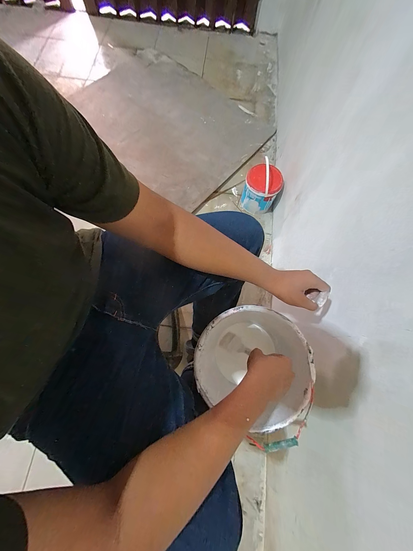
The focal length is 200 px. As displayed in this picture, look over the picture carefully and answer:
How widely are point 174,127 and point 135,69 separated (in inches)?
22.74

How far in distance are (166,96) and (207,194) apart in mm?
863

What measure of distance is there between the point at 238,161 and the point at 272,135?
290 mm

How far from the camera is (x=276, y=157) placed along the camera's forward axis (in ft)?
3.96

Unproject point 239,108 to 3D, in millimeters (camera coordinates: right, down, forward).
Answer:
(215, -1101, 1338)

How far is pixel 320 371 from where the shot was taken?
543 millimetres

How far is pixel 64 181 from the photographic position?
0.751 ft

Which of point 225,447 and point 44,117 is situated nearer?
point 44,117

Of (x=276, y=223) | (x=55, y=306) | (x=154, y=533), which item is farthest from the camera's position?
(x=276, y=223)

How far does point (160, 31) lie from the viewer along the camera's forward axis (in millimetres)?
1439

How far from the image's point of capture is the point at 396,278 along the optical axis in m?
0.38

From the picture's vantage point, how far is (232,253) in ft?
1.32

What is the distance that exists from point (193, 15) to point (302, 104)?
1.15 metres

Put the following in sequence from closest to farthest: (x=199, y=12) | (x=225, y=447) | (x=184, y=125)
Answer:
(x=225, y=447) → (x=184, y=125) → (x=199, y=12)

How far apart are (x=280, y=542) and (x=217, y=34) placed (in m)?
2.77

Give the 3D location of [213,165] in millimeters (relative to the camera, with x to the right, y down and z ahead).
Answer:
(42, -653, 1203)

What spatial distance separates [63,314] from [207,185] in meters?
1.01

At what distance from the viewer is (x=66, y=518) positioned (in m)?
0.20

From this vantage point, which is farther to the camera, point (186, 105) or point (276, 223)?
point (186, 105)

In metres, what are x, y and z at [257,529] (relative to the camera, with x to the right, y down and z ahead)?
(0.188, 0.931, 0.744)

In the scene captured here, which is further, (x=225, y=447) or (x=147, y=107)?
(x=147, y=107)

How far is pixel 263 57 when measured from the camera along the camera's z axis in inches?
59.88

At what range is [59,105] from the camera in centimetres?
20.2
